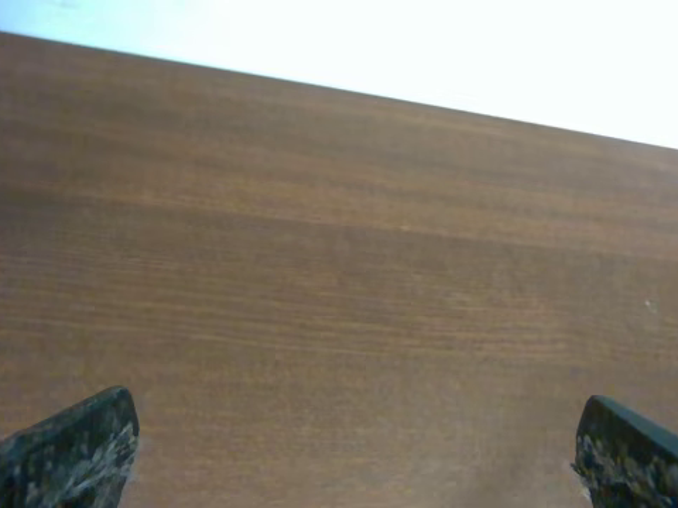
[INFO] the surface at [115, 435] z-depth: 3.5 in.
[INFO] the surface at [290, 470] depth value: 11.7 in.
[INFO] the surface at [423, 457] camera range: 12.3 in.
